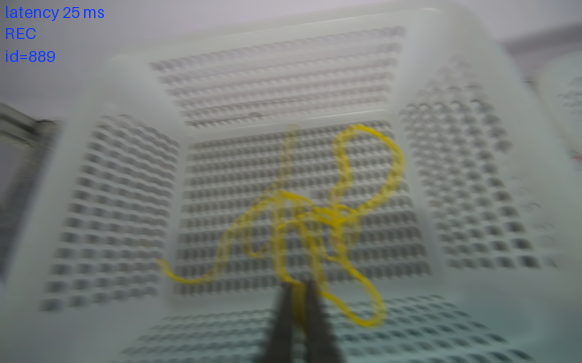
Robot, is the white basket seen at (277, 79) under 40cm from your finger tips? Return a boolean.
True
